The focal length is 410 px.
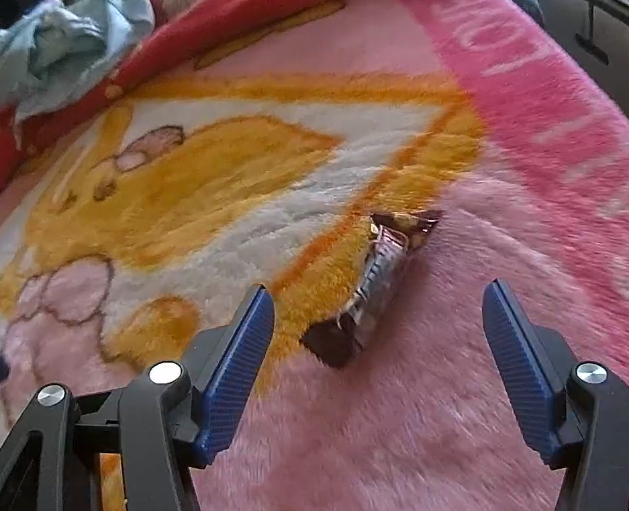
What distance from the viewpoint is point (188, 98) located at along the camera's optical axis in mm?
341

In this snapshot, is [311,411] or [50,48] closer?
[311,411]

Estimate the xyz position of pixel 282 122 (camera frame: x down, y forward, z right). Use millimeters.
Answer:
(-87, 264, -22)

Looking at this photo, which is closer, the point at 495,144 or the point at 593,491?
the point at 593,491

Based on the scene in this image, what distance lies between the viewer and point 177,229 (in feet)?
0.804

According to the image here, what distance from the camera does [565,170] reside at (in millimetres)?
165

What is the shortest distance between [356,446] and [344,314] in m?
0.051

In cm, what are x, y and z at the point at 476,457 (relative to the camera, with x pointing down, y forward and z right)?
(7.3, 12.4, 5.3)

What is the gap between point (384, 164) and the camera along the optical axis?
0.689ft

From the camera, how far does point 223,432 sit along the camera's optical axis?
82 mm

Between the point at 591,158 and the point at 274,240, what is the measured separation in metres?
0.164

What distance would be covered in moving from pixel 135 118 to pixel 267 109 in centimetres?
17.0

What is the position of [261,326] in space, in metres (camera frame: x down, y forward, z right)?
(0.020, 0.114, -0.015)

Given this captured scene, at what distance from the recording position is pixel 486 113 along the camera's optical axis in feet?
0.663

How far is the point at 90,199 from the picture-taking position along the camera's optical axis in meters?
0.314

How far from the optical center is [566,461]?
0.197 ft

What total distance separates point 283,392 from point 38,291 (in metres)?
0.237

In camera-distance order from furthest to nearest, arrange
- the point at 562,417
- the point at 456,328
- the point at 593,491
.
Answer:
the point at 456,328, the point at 562,417, the point at 593,491

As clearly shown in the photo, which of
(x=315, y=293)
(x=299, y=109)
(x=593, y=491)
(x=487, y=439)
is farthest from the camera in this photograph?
(x=299, y=109)

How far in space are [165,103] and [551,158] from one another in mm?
330

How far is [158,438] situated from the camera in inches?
2.56

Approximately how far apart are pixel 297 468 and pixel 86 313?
17.2 cm

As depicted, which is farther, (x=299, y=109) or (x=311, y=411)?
(x=299, y=109)
